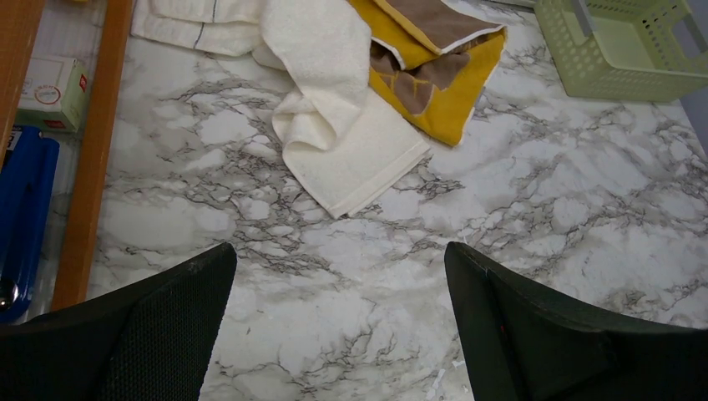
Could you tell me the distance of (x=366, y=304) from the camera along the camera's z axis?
14.70 inches

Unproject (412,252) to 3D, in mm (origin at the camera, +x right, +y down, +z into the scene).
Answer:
(62, 54, 409)

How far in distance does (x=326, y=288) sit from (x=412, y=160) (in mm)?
180

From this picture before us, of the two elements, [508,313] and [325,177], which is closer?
[508,313]

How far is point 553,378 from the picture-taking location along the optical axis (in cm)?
7.0

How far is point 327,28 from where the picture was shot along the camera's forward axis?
1.360 feet

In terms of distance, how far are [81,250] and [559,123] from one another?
0.629 metres

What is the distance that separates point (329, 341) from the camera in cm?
35.0

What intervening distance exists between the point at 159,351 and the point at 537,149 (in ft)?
1.809

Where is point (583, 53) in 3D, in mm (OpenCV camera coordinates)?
(349, -235, 554)

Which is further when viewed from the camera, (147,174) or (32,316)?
(147,174)

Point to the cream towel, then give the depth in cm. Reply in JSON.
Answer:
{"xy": [333, 125], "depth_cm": 39.9}

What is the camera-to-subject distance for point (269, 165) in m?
0.389

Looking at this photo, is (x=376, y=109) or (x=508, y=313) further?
(x=376, y=109)

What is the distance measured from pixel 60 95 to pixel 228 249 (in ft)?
0.906

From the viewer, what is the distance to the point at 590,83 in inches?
21.91

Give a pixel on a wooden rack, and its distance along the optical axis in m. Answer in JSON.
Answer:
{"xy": [90, 167], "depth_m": 0.312}

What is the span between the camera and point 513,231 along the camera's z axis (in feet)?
1.526

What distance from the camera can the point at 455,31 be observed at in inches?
19.61
